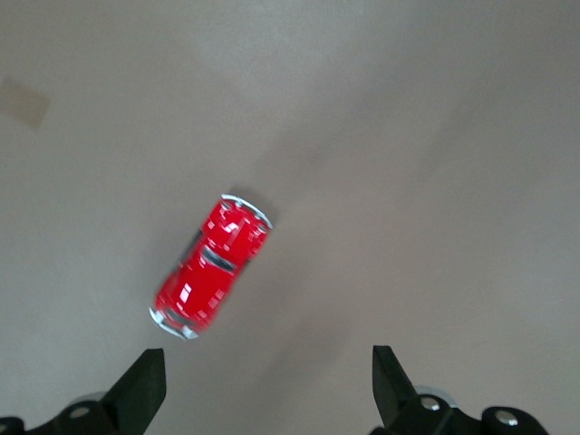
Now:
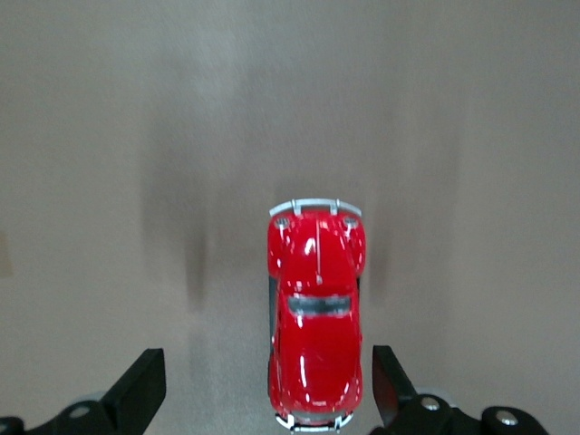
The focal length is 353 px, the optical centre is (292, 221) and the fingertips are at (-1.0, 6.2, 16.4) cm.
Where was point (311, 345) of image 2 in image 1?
[202, 280]
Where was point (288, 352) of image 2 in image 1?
[186, 277]
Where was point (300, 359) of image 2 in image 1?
[190, 284]
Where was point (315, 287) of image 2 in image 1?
[222, 250]
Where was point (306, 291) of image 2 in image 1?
[216, 249]
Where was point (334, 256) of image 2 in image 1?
[243, 241]
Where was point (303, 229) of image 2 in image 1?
[235, 216]
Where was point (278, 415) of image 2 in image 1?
[154, 309]
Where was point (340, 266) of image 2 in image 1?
[242, 248]
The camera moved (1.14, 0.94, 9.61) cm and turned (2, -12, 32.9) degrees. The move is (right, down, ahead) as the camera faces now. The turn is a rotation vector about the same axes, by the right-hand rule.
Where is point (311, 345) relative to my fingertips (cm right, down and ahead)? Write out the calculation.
In image 1: (202, 280)
Lens distortion: small
Without the rotation = (202, 280) rotated by (-2, 12, -32.9) degrees = (322, 309)
Parallax in y = 309 - 345 = -36 px
Pixels from centre = 309 - 221 = 88 px
Depth = (focal length × move down - pixels from centre × move ahead) / parallax = (353 × 0.94 - 88 × 9.61) / (-36) = (331.82 - 845.68) / (-36) = -513.86 / (-36) = 14.3 cm
Right of the camera = (x - centre x) × depth / focal length = (311 - 292) × 14.3 / 353 = 0.8 cm
Down from the camera = (y - centre y) × depth / focal length = (345 - 221) × 14.3 / 353 = 5.0 cm
From the fingertips = (right, down, depth) - fingertips = (0.8, 5.0, 14.3) - (-1.0, 6.2, 16.4) = (1.8, -1.2, -2.1) cm
If I closed now, would that point be between the fingertips? maybe
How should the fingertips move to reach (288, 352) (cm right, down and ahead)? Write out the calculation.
In image 1: (186, 277)
Lens distortion: small
Without the rotation = (186, 277) rotated by (-2, 12, -32.9) degrees = (308, 315)
Parallax in y = 315 - 352 = -37 px
Pixels from centre = 315 - 221 = 94 px
Depth = (focal length × move down - pixels from centre × move ahead) / parallax = (353 × 0.94 - 94 × 9.61) / (-37) = (331.82 - 903.34) / (-37) = -571.52 / (-37) = 15.4 cm
Right of the camera = (x - centre x) × depth / focal length = (288 - 292) × 15.4 / 353 = -0.2 cm
Down from the camera = (y - centre y) × depth / focal length = (352 - 221) × 15.4 / 353 = 5.7 cm
From the fingertips = (right, down, depth) - fingertips = (-0.2, 5.7, 15.4) - (-1.0, 6.2, 16.4) = (0.8, -0.5, -1.0) cm
If I closed now, would that point be between the fingertips? yes
